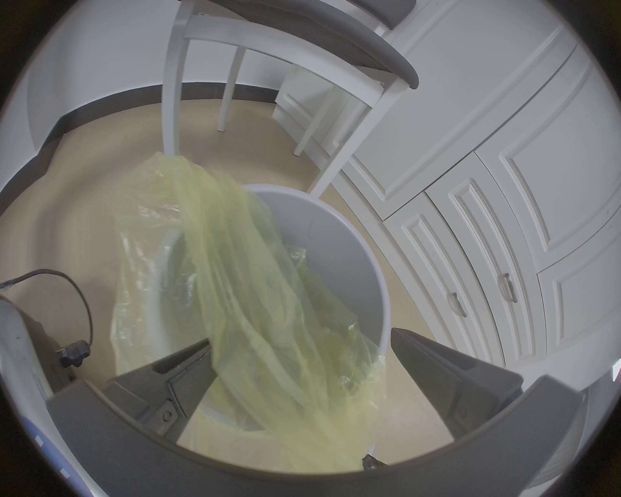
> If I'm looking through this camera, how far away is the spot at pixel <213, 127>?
52.1 cm.
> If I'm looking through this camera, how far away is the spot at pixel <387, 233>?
57.8 cm.
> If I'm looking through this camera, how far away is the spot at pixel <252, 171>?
50.3 cm.
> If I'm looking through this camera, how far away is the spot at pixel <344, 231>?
21.1 cm.
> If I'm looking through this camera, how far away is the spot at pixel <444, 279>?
46.6 cm.
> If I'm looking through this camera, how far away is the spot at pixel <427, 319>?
56.3 cm.
